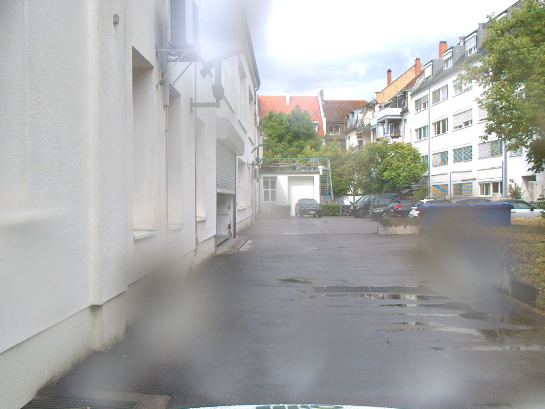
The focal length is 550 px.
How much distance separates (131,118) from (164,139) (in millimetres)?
1743

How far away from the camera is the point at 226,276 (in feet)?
37.8

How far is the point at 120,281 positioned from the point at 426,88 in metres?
56.9

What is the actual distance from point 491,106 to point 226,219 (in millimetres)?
13223

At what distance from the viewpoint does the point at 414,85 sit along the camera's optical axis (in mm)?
63249

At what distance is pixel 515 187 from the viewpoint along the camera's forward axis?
110ft

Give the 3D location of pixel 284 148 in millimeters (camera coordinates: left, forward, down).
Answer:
(-1780, 79361, -7694)

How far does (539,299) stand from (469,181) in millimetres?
42463

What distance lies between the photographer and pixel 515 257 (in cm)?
963

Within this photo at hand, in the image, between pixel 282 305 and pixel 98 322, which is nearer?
pixel 98 322

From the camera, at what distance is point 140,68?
7913mm

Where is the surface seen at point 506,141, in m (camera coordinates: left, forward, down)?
(-5.72, 13.48, -1.46)

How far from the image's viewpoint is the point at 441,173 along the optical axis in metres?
54.7

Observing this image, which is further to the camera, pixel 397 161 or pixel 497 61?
pixel 397 161

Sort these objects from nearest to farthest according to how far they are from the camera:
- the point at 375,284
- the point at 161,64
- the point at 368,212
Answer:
the point at 161,64 → the point at 375,284 → the point at 368,212

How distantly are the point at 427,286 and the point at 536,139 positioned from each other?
4500 millimetres

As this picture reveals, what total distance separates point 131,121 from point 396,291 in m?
5.50

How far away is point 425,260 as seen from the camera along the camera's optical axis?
13719 millimetres

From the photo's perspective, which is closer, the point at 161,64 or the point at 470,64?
the point at 161,64

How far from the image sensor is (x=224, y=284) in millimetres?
10538

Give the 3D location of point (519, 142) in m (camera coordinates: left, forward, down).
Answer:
(-5.44, 12.11, -1.30)

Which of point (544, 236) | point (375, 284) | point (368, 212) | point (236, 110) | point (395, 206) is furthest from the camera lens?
point (368, 212)

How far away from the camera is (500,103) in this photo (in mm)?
10656
